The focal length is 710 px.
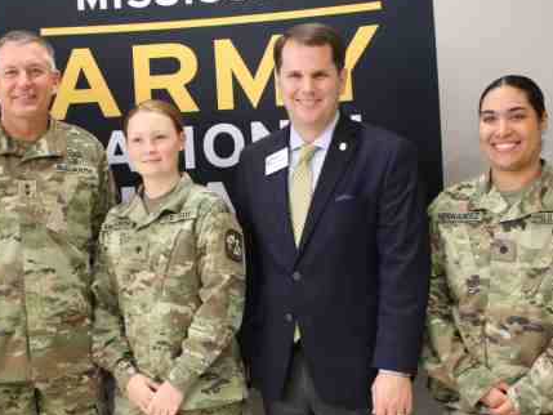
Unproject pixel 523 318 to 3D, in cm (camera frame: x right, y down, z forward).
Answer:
(61, 28, 185)

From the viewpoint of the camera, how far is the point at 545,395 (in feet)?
5.84

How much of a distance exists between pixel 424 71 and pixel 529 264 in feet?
2.39

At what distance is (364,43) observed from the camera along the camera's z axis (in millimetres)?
2283

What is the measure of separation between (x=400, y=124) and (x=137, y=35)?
90cm

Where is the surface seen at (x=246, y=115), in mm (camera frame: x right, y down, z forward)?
(-100, -301, 2321)

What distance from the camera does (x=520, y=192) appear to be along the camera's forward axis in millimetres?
1900

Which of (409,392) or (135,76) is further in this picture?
(135,76)

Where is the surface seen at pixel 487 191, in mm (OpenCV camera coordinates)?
(550, -41, 1941)

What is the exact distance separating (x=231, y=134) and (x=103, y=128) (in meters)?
0.43

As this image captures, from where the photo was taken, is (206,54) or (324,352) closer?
(324,352)

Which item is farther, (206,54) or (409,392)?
(206,54)

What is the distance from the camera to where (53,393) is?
1.96 metres

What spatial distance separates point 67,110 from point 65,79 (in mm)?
104

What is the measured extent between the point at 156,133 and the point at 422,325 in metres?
0.86

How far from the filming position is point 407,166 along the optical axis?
73.8 inches

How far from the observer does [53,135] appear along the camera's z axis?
2037 millimetres

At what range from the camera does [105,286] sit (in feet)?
6.44

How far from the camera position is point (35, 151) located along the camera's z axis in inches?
78.5

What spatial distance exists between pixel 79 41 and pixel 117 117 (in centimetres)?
29

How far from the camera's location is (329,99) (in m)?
1.88
